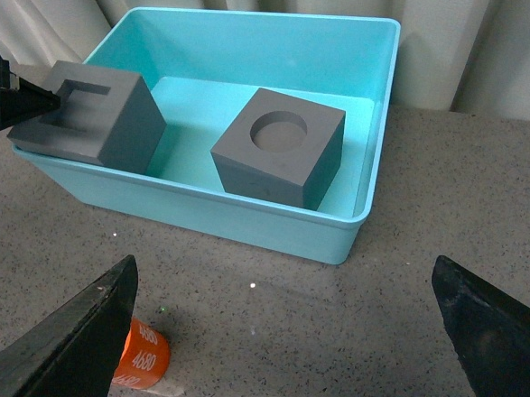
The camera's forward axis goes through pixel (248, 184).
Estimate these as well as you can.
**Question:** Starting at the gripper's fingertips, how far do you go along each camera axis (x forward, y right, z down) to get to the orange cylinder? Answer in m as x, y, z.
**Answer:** (0.157, -0.083, 0.104)

